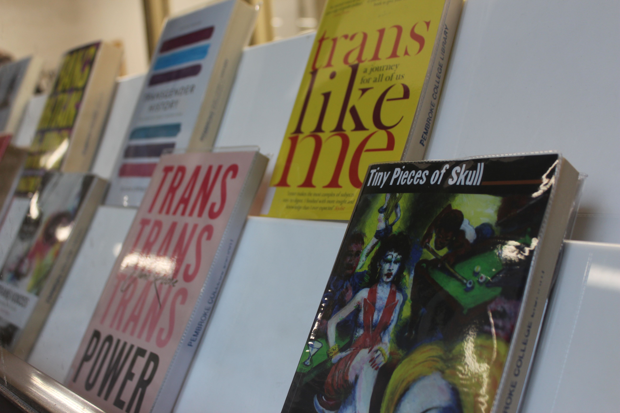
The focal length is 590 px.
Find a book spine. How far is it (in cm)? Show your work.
Position in the image: (59, 271)
Edge pixels: (18, 357), (103, 179)
Span in pixels = √((103 − 18)² + (357 − 179)²) = 197 px
Actual span ≈ 19.0 cm
Distance from the camera = focal length × actual span ÷ span in pixels = 590 × 19.0 ÷ 197 = 56.9 cm
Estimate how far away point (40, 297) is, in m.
0.554
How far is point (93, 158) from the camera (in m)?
0.665
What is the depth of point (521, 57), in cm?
39.2
